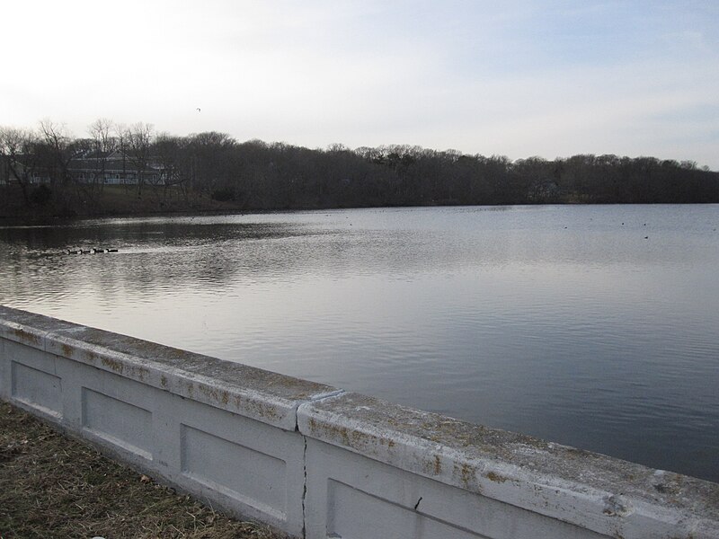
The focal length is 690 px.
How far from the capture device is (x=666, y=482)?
2.59m

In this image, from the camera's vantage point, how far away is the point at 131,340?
495cm

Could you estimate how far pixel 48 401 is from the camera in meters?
5.45

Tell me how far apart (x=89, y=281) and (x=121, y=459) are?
76.9 ft

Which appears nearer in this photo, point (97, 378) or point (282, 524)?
point (282, 524)

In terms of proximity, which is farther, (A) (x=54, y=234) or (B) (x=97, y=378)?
(A) (x=54, y=234)

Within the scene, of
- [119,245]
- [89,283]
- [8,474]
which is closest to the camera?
[8,474]

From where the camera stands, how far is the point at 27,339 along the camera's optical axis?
5.37 m

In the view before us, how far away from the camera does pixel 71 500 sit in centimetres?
429

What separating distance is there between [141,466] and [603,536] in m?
3.08

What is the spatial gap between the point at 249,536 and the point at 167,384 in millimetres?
999

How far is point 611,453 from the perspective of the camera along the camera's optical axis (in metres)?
8.94

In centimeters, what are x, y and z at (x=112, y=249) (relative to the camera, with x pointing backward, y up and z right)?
(-4109, 120, -1468)

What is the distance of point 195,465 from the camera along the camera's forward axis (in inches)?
163

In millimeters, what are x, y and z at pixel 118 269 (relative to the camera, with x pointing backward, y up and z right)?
(-30688, 20, -10724)

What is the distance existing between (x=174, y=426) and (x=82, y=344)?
113 centimetres

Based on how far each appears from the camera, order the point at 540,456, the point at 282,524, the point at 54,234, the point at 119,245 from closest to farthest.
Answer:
the point at 540,456
the point at 282,524
the point at 119,245
the point at 54,234

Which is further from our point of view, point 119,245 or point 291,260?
point 119,245

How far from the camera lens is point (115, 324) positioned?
1800cm

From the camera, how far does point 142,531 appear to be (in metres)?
3.92

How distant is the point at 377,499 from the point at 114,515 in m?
1.84

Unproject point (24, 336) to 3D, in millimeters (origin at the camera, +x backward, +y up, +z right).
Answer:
(-5406, -524, -2621)

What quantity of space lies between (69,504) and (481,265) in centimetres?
2698
